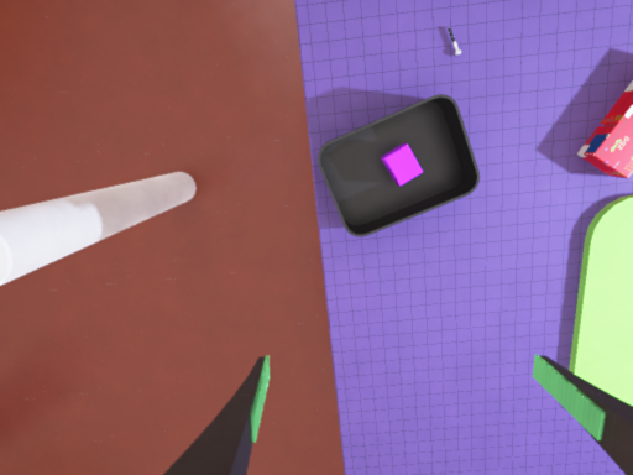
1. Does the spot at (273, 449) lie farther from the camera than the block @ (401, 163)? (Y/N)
Y
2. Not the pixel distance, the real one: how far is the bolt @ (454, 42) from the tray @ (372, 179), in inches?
Estimated: 6.7 in.
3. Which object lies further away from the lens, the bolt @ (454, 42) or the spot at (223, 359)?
The spot at (223, 359) is further away.
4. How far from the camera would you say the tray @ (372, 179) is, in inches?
Roughly 18.1 in.
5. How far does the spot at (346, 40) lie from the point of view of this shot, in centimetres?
42.7 cm, roughly.
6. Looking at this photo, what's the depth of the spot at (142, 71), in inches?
The depth is 42.8 in.
